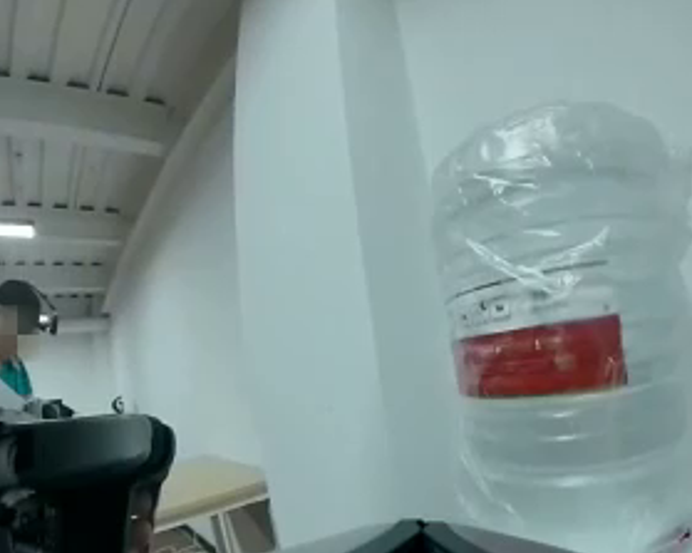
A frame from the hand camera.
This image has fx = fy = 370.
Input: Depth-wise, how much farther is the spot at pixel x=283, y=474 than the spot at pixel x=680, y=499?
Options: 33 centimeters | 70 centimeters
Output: 70 centimeters
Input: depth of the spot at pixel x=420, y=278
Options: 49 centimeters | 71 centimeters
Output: 71 centimeters
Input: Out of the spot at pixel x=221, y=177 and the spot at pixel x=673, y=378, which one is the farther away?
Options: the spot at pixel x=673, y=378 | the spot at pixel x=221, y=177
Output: the spot at pixel x=221, y=177
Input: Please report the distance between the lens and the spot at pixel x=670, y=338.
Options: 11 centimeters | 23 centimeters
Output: 23 centimeters
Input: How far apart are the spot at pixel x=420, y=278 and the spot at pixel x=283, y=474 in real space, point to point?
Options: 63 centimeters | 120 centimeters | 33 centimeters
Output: 63 centimeters
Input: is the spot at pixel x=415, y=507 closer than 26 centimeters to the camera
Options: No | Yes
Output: No
